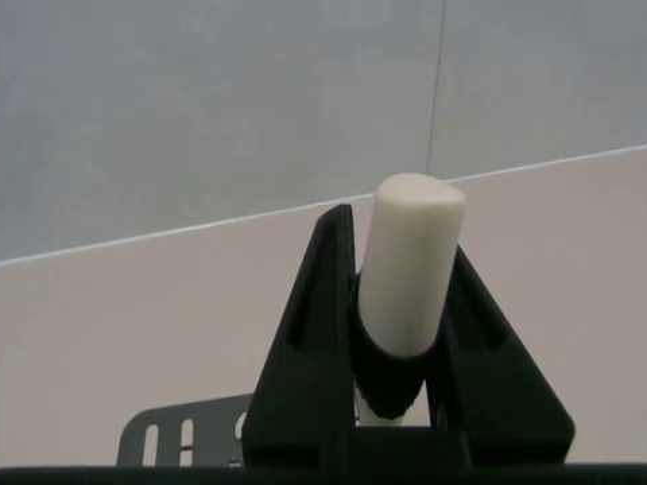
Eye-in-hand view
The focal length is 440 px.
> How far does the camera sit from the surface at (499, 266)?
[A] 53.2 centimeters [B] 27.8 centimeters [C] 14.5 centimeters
[A] 53.2 centimeters
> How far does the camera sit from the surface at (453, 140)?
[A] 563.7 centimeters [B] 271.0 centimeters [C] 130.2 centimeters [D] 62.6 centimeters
[D] 62.6 centimeters
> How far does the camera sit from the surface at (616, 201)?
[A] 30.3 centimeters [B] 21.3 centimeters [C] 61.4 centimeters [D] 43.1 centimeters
[C] 61.4 centimeters
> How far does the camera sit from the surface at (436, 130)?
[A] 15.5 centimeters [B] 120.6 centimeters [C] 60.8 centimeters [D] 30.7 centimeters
[C] 60.8 centimeters
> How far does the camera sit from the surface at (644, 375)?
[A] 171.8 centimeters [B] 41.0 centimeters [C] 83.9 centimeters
[B] 41.0 centimeters
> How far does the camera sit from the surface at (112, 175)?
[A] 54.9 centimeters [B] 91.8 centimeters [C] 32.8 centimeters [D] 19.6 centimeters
[A] 54.9 centimeters
